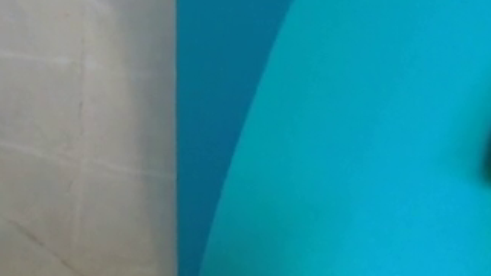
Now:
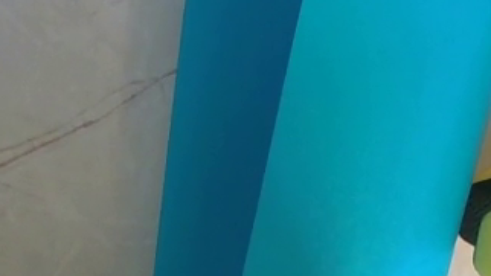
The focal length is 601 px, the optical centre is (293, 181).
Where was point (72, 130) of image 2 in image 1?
out of view
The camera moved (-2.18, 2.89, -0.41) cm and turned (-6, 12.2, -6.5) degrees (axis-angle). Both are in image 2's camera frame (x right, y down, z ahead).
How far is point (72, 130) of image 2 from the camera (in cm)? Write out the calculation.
In image 1: out of view, so can't triangulate
Estimated depth ≈ 7.2 cm
